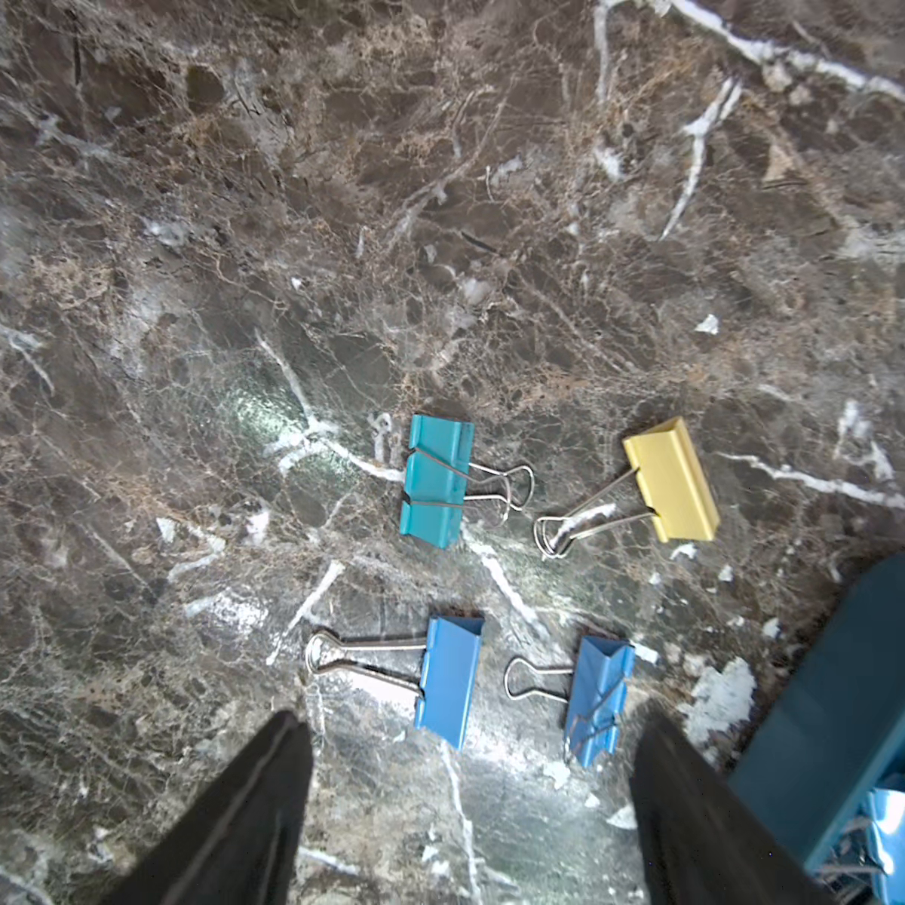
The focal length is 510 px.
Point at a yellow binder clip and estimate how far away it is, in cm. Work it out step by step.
Pixel: (674, 488)
Edges: (535, 540), (703, 475)
Size in the image = √((703 - 535)² + (540 - 475)²) = 180 px
Actual size ≈ 7.9 cm
Distance from the camera = focal length × actual size / size in the image = 510 × 7.9 / 180 = 22.4 cm
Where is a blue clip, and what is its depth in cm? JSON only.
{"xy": [603, 658], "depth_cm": 22.7}
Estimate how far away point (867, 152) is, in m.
0.24
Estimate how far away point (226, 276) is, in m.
0.22
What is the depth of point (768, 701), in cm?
26.0
